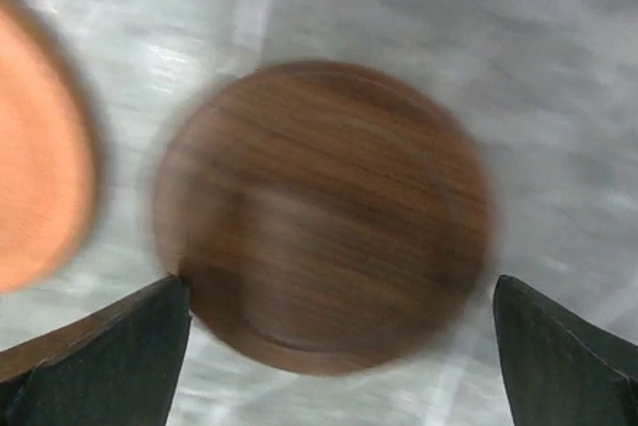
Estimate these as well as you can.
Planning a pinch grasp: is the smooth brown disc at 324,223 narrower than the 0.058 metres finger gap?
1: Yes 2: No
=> 2
